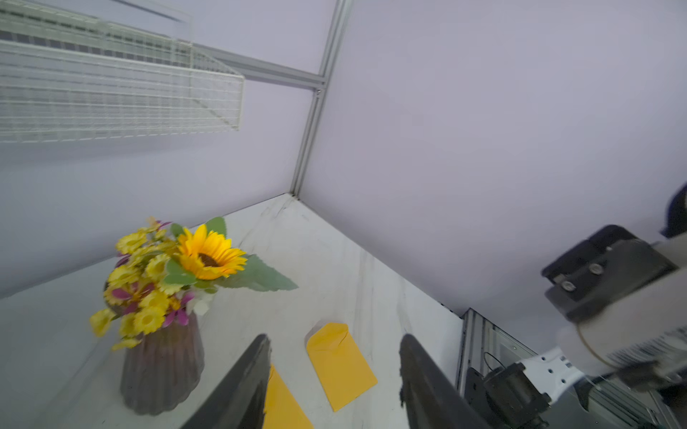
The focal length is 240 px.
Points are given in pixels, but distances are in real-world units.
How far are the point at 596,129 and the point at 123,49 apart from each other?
87.7 centimetres

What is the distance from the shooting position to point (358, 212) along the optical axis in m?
0.874

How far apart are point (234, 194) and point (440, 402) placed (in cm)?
74.8

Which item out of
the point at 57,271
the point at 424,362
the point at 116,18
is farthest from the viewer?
the point at 57,271

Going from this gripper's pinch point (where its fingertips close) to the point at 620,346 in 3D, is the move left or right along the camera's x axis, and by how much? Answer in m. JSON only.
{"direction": "right", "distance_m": 0.145}

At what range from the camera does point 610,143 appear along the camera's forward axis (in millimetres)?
500

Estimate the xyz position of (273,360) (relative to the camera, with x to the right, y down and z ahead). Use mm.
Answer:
(-120, 262, 450)

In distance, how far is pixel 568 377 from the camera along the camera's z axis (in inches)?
15.72

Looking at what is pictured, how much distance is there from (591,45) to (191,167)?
88.1 cm

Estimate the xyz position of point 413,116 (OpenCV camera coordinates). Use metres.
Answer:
(0.216, -0.255, 0.690)

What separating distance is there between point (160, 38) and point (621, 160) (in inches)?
35.23

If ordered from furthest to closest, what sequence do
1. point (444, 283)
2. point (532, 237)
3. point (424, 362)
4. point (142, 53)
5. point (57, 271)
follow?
point (444, 283) > point (532, 237) > point (57, 271) > point (142, 53) > point (424, 362)

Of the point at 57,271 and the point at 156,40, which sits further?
the point at 57,271

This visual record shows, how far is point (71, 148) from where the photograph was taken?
0.385 m

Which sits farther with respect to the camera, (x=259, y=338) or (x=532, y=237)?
(x=532, y=237)

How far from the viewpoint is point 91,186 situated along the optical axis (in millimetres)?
430

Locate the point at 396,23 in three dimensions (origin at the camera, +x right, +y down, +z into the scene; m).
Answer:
(0.161, -0.475, 0.650)

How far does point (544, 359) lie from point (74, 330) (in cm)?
78.8

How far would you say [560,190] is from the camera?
56.1 centimetres

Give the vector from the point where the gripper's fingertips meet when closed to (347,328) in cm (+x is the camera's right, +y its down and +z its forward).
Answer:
(2.3, 20.1, 45.7)

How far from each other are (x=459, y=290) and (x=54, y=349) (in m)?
0.894

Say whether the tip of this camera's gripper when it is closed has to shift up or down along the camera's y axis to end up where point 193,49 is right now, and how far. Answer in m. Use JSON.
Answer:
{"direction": "up", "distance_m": 0.323}

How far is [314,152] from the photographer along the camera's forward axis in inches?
35.84

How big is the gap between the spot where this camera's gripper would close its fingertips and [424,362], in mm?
34

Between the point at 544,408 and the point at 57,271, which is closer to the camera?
the point at 544,408

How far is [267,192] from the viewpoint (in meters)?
0.855

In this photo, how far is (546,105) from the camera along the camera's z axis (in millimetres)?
536
